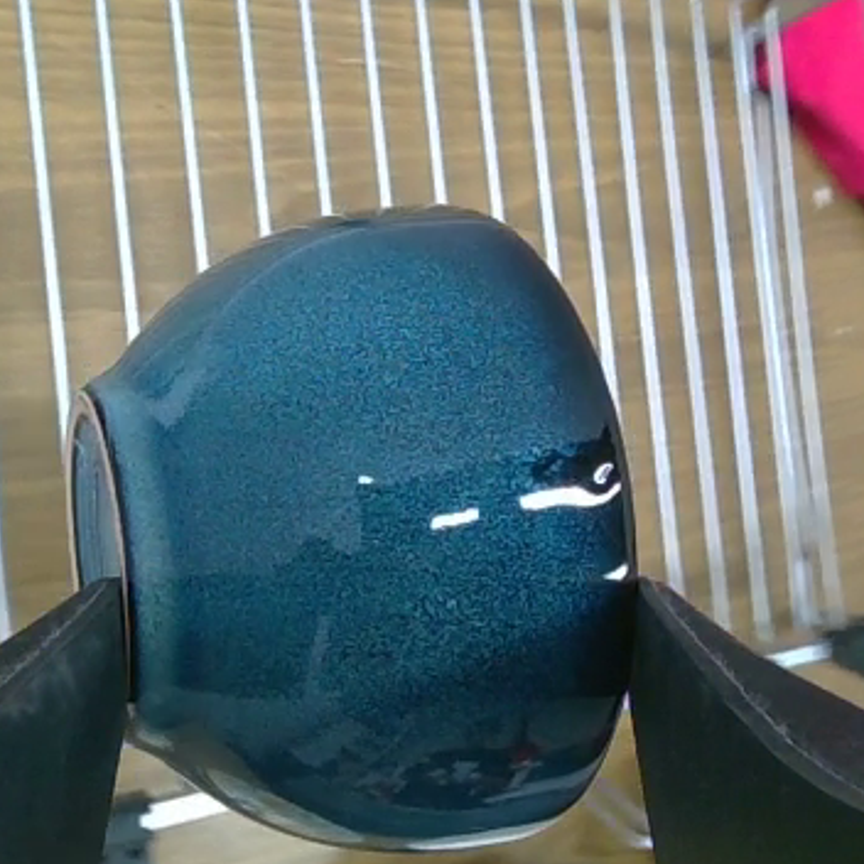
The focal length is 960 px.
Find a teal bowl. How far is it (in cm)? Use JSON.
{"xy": [359, 499], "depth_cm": 13.0}
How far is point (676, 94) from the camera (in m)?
0.48
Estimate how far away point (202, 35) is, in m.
0.36
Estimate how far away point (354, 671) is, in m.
0.13
